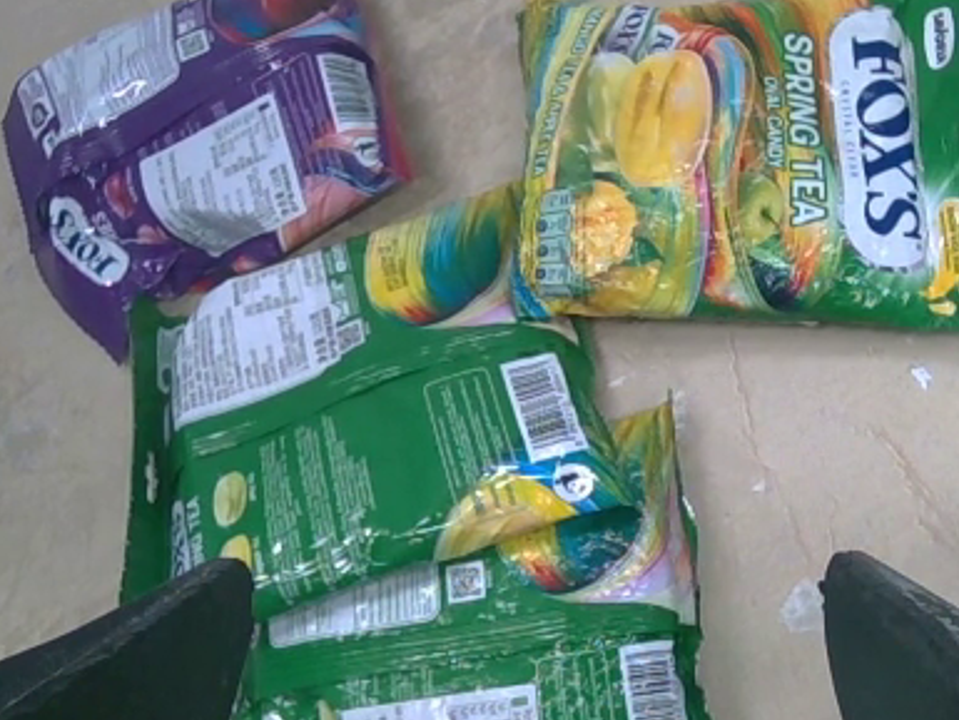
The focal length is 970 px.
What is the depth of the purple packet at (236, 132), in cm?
37.4
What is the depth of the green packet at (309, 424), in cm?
31.6
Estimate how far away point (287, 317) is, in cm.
33.0
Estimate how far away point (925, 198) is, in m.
0.32
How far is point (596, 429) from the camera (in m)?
0.30
